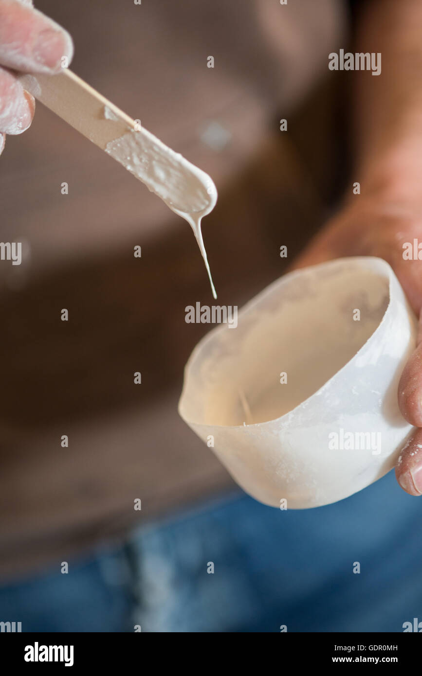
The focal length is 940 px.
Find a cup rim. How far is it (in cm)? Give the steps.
Pixel: (268, 291)
Edges: (183, 418), (384, 260)
Size in the image = √((384 - 183)² + (418 - 260)²) = 256 px
Physical size ≈ 7.5 cm
Distance = focal length · physical size / size in the image = 940 · 7.5 / 256 = 27.5 cm
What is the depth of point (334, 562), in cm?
36.5
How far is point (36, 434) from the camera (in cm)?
32.4
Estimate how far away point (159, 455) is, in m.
0.33
